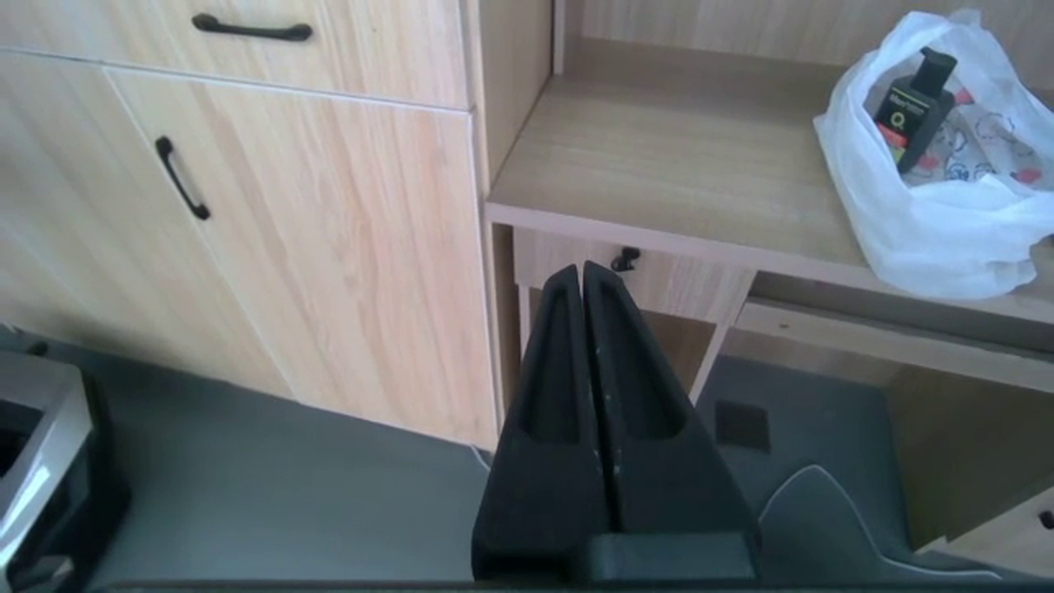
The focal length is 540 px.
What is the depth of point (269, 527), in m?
0.88
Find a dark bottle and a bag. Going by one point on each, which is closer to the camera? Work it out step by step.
Dark bottle: at (916, 104), depth: about 52.3 cm
Bag: at (949, 224), depth: about 42.2 cm
Compare the depths: 42.2 < 52.3
Closer to the camera: bag
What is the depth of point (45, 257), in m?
0.81
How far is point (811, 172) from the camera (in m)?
0.57
